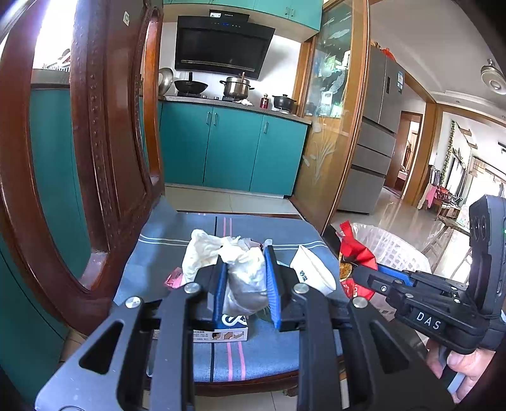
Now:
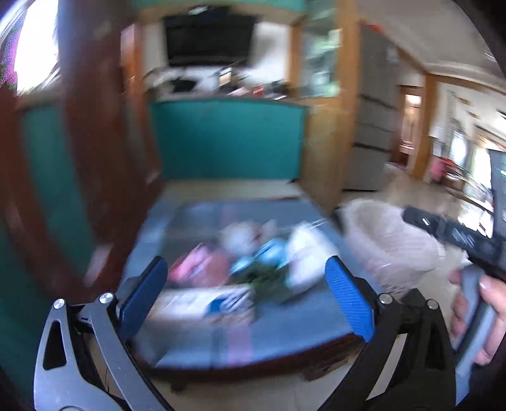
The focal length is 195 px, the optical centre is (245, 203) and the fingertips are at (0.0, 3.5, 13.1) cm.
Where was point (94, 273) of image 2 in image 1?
[91, 275]
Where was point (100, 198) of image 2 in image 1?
[105, 196]
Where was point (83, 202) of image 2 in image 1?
[82, 196]
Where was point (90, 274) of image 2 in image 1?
[88, 276]
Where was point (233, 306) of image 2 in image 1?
[233, 321]
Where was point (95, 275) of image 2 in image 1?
[93, 278]
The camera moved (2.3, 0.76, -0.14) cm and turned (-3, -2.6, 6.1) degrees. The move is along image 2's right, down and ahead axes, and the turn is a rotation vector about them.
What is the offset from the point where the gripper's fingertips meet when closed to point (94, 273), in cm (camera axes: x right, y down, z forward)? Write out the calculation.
In image 1: (91, 275)
Lens distortion: too large to triangulate
Depth: about 15.4 cm
Right of the camera: about -16.4 cm
Down from the camera: about 7.5 cm
From the fingertips = (right, down, depth) - fingertips = (-16.4, 7.5, 15.4) - (0.0, 3.5, 13.1) = (-16.4, 4.0, 2.3) cm
Between the fingers? no
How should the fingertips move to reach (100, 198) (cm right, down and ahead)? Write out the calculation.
In image 1: (105, 196)
Lens distortion: too large to triangulate
Depth: about 18.9 cm
Right of the camera: about -17.6 cm
Down from the camera: about -0.7 cm
From the fingertips = (right, down, depth) - fingertips = (-17.6, -0.7, 18.9) - (0.0, 3.5, 13.1) = (-17.6, -4.2, 5.8) cm
Between the fingers? no
